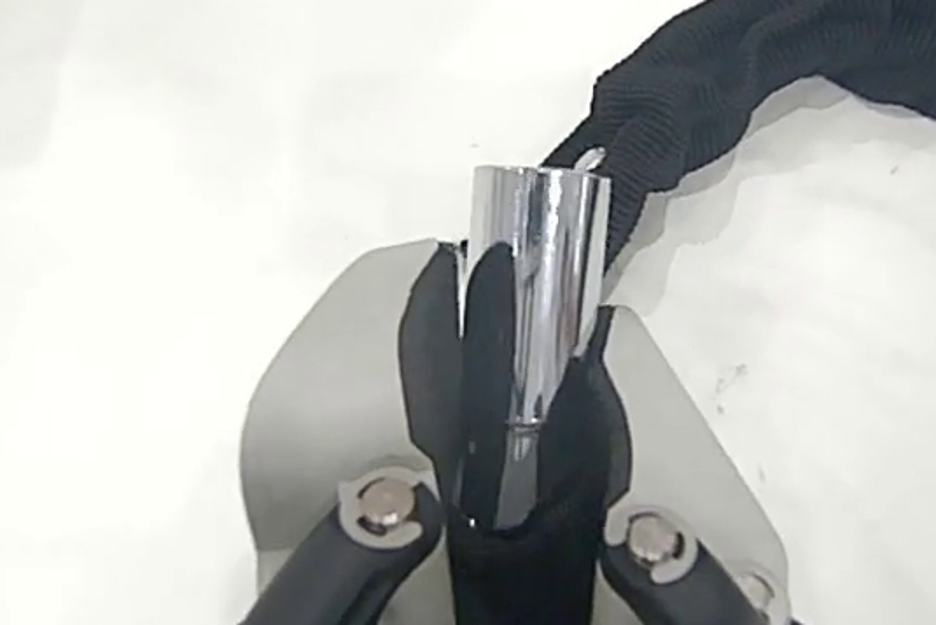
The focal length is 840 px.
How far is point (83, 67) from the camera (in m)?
0.18
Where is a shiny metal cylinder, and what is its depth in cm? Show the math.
Position in the image: (536, 223)
Endpoints: (508, 528), (544, 171)
Span in the image = sqrt((544 - 508)^2 + (528 - 171)^2) = 359 px
Physical span: about 4.9 cm
Distance = focal length * physical span / span in the image = 840 * 4.9 / 359 = 11.5 cm
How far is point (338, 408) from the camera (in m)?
0.10
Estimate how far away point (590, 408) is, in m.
0.11
